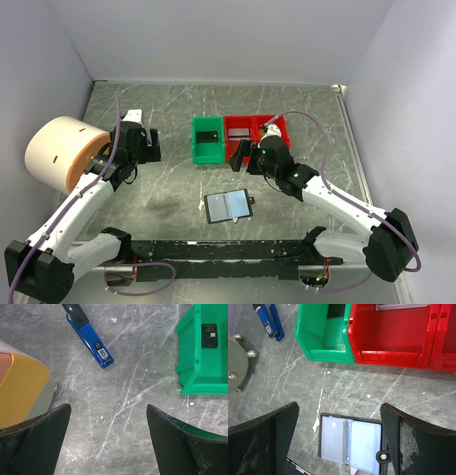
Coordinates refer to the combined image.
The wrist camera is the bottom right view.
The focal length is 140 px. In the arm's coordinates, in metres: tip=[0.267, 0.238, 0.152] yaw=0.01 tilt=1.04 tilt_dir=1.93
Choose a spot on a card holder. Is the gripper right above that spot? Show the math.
Card holder: at (351, 443)
Going straight down, the gripper lands at: (379, 401)
Gap right in the image ≈ -0.057 m
Gap up in the image ≈ -0.085 m
Image right, in the arm's axes = (cos(yaw), sin(yaw)) = (cos(0.01), sin(0.01)) = (1.000, 0.010)
Image up, in the arm's axes = (-sin(yaw), cos(yaw)) = (-0.010, 1.000)
Move = gap right · image right + gap up · image up = -0.057 · (1.000, 0.010) + (-0.085) · (-0.010, 1.000) = (-0.056, -0.086) m
Goal = tip + move = (0.267, 0.238) + (-0.056, -0.086) = (0.211, 0.152) m
Distance to move = √((-0.056)² + (-0.086)²) = 0.103 m
Lined up (within 0.02 m)? 0.103 ≥ 0.02, so no
